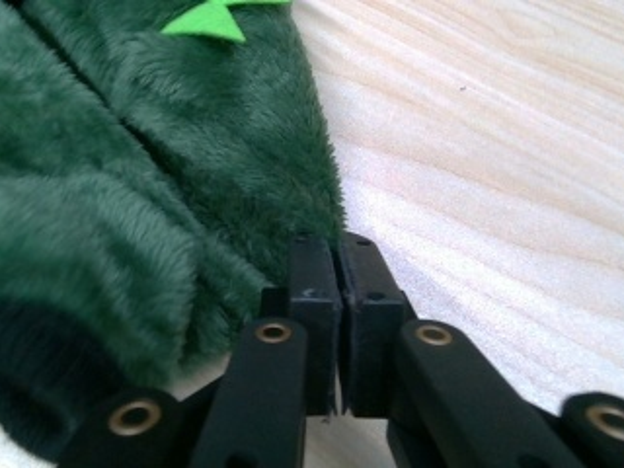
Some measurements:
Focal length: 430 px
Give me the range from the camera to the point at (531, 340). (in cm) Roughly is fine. Around 11 cm
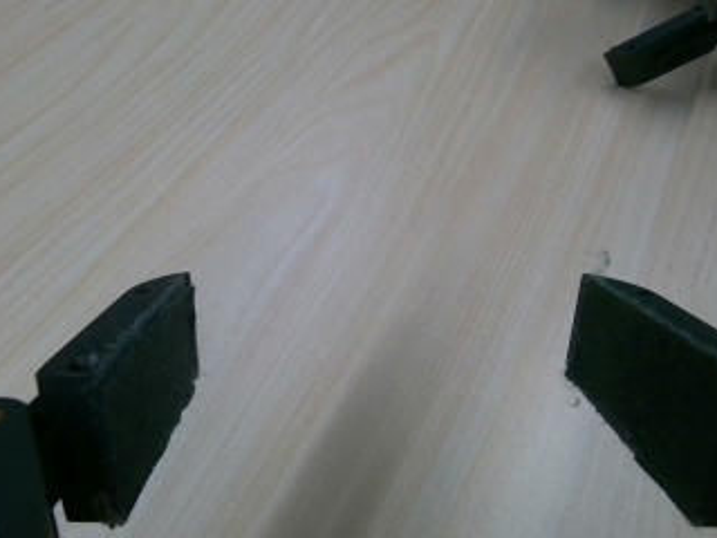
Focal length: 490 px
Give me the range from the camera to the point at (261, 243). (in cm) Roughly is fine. Around 19 cm
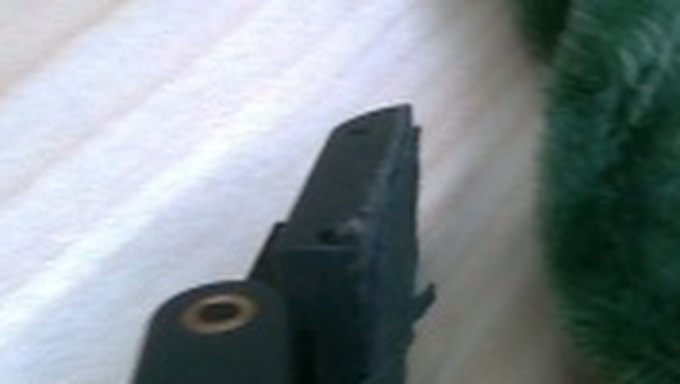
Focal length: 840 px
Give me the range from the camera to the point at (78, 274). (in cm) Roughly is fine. Around 13 cm
